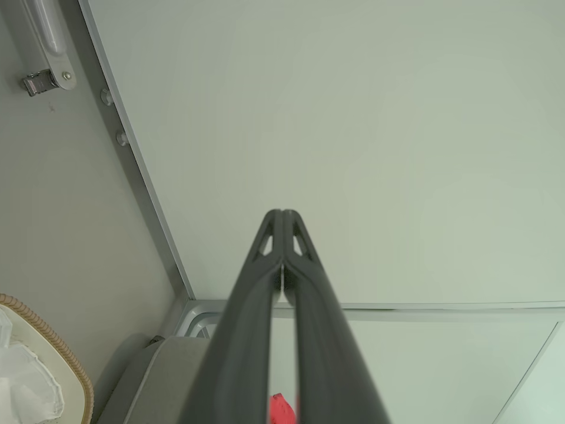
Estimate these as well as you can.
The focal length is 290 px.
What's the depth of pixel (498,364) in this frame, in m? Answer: 0.902 m.
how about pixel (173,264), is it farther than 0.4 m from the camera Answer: Yes.
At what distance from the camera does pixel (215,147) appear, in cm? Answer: 61.1 cm.
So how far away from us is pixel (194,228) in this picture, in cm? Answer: 75.8 cm.
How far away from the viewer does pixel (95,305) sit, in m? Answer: 0.571 m.
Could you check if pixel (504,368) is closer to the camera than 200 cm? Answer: Yes.
